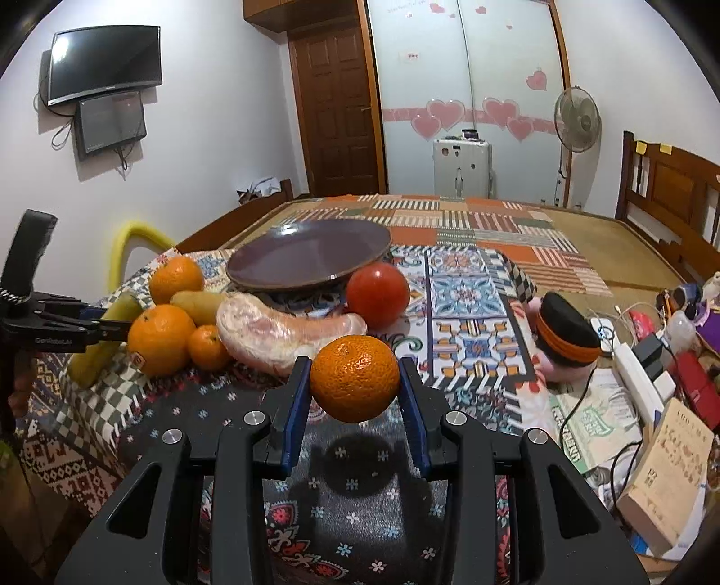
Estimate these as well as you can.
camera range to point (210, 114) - 143.7 centimetres
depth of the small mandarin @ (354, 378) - 9.7 centimetres
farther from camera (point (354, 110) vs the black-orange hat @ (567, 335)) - point (354, 110)
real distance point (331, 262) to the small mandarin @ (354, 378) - 21.8 centimetres
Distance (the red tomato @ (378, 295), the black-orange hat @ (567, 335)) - 29.1 centimetres
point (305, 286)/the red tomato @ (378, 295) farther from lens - point (305, 286)
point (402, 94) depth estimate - 162.8 centimetres
